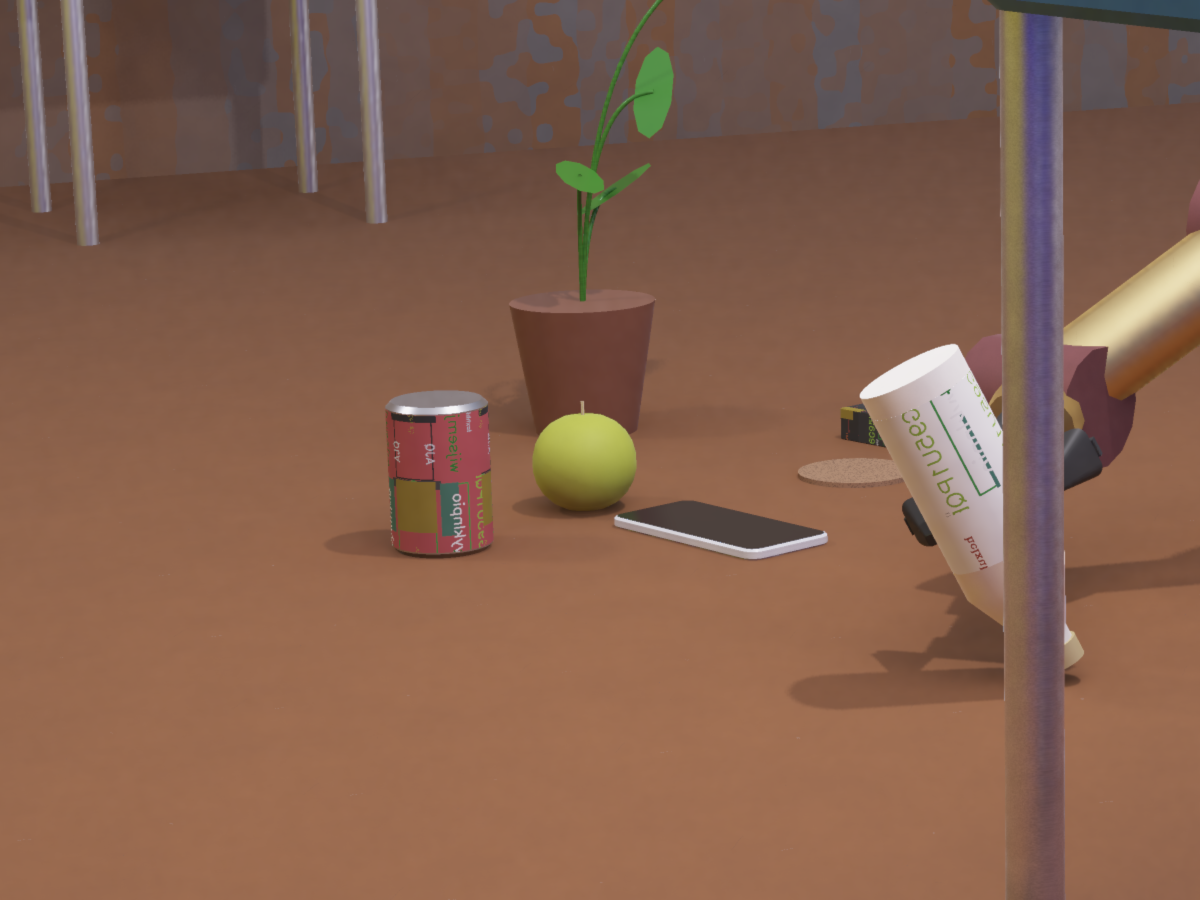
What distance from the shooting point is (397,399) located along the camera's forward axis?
2216mm

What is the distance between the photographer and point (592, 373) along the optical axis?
8.446ft

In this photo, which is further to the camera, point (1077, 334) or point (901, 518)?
point (901, 518)

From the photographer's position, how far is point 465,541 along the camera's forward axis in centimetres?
220.1

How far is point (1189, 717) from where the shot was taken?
1765 mm

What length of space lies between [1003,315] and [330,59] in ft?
11.147

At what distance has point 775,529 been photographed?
2.219 metres

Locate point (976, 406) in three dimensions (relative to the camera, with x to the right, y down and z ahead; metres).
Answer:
(0.220, -0.025, 1.797)

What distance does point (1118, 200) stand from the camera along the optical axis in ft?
13.096

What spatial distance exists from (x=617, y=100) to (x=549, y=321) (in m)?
2.340

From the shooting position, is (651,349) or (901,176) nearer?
(651,349)

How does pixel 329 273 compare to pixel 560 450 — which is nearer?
pixel 560 450

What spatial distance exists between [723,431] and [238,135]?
7.252ft

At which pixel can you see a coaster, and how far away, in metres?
(851,473), 2.414 metres

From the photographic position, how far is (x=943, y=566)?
6.987 ft

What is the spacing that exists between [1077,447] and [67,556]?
2.597 ft

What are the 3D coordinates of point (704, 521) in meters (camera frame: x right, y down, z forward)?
(0.077, 0.052, 2.252)

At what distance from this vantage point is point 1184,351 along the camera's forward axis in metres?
2.015

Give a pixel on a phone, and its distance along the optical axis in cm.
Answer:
[721,530], 222.2 cm
